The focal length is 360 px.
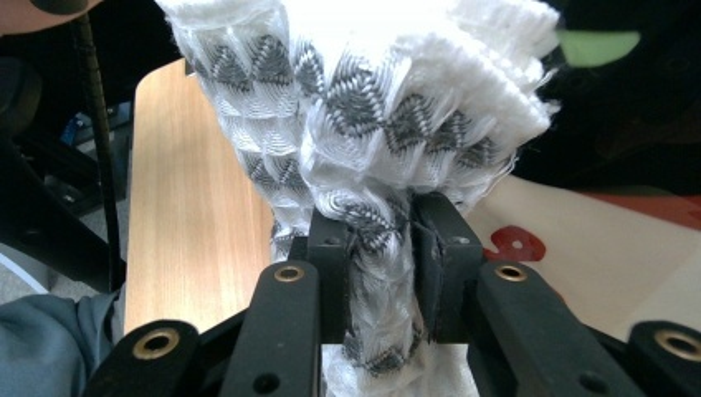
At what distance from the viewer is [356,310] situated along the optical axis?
0.289 ft

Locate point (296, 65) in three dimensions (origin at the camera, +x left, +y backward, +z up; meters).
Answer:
(0.010, -0.072, 0.027)

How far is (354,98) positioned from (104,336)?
1.021 ft

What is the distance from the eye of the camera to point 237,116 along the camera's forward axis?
85mm

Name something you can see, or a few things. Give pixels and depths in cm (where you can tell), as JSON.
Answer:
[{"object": "dark cable", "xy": [98, 134]}, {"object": "light board", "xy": [614, 248], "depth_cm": 20.7}, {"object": "grey sleeve", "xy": [52, 339], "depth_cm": 26.5}, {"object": "pale wooden table", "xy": [194, 217], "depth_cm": 29.6}, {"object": "bunched white cloth", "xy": [364, 108], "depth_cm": 6.9}]

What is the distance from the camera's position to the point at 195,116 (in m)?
0.357

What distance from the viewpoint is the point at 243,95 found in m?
0.082

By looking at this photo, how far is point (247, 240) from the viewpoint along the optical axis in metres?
0.273

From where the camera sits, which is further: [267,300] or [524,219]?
[524,219]

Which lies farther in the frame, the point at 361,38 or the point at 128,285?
the point at 128,285

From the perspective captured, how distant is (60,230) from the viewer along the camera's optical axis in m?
0.367

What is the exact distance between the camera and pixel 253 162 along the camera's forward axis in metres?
0.090

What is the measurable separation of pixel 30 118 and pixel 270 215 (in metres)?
0.190

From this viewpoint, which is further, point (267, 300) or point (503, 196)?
point (503, 196)

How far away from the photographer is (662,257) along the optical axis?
20.0 cm

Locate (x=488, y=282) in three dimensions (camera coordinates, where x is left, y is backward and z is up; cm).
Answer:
(-2.6, -6.7, -1.6)

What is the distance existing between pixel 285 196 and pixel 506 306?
0.060m

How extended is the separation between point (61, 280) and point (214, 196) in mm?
1164
